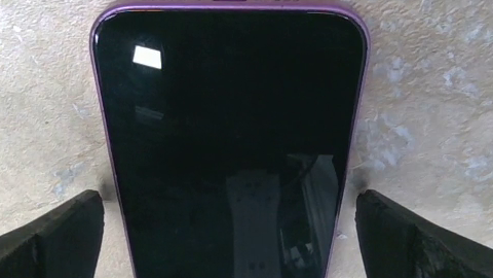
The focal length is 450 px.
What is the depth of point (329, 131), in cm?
12.9
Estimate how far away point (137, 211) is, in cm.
14.9
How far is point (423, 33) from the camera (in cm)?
11.5
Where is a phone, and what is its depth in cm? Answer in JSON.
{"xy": [230, 72], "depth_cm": 11.9}
